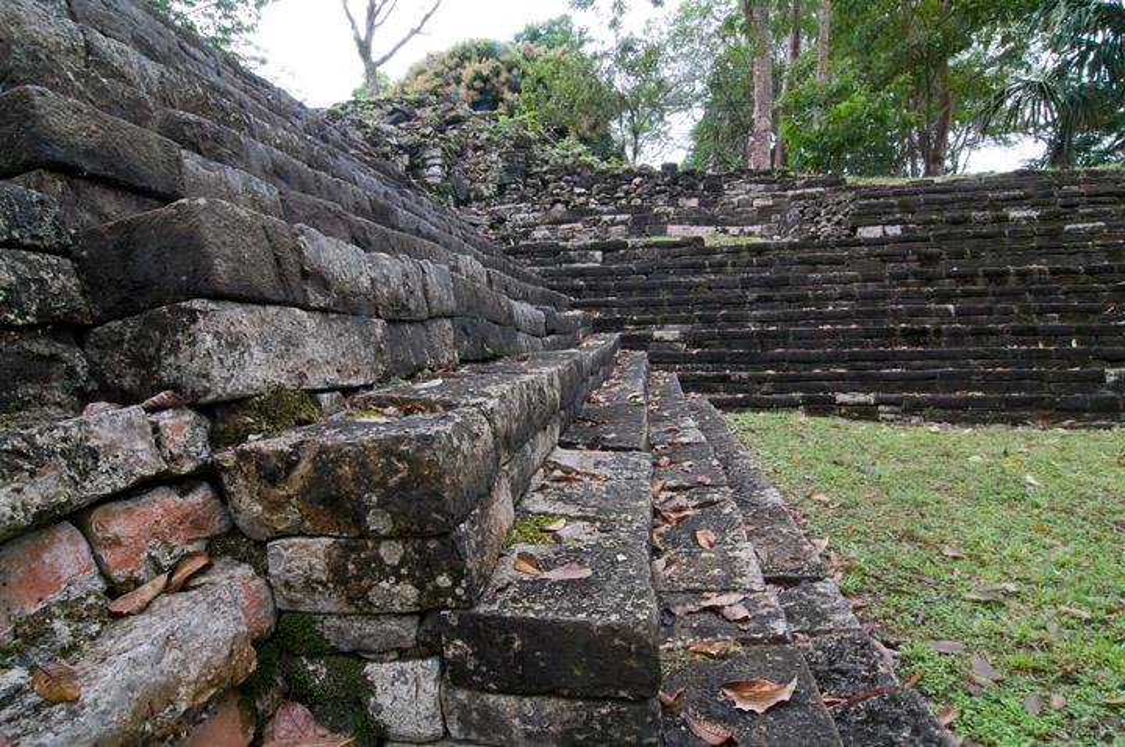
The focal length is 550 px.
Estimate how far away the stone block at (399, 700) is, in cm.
124.7
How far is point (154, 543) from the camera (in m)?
1.105
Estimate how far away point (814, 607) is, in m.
2.024
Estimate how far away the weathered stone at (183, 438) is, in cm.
117.8
